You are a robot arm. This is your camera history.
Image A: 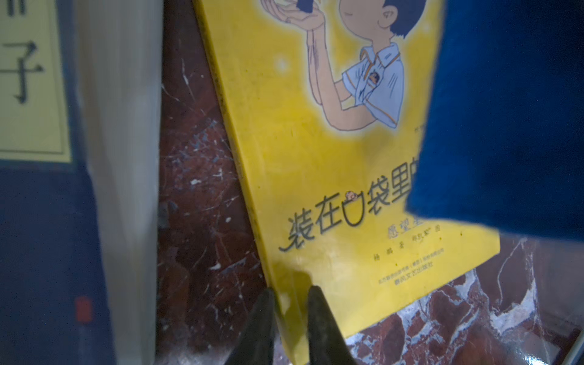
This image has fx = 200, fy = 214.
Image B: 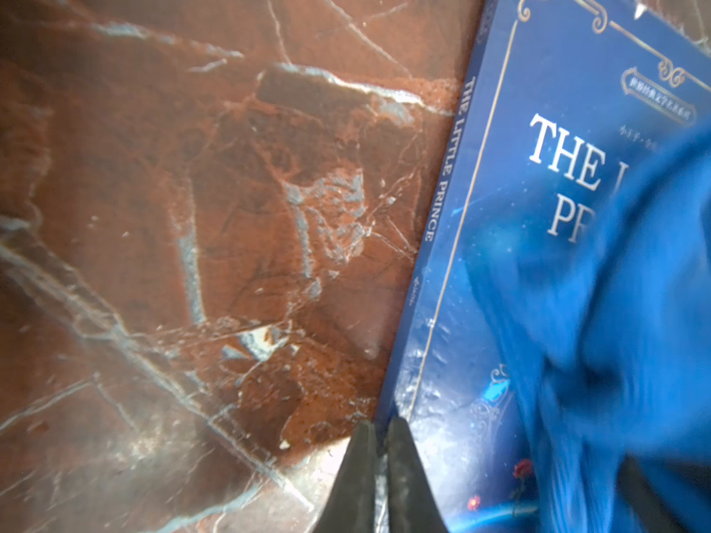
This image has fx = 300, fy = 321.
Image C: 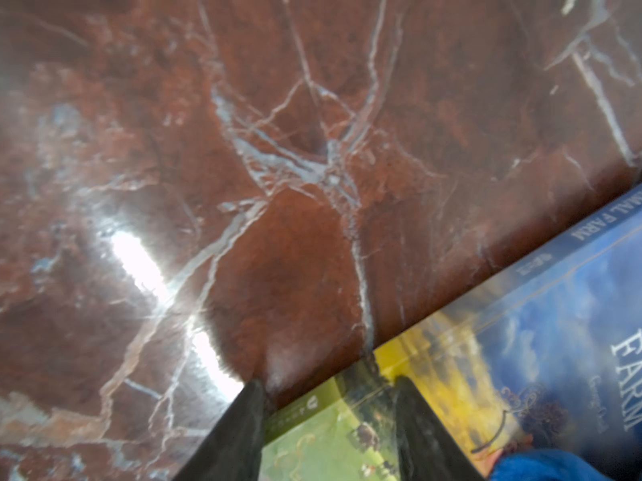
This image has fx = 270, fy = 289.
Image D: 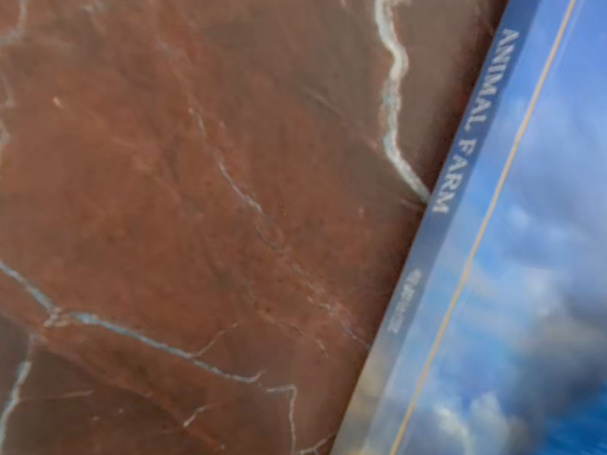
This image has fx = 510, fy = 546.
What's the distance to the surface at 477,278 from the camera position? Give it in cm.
9.9 cm

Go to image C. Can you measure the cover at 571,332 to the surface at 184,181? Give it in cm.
14.0 cm

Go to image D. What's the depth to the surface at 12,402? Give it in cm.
7.8 cm

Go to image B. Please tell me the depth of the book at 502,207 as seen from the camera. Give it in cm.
10.1 cm

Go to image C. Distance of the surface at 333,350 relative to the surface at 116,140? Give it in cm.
8.9 cm

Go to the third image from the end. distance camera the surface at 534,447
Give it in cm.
11.0 cm

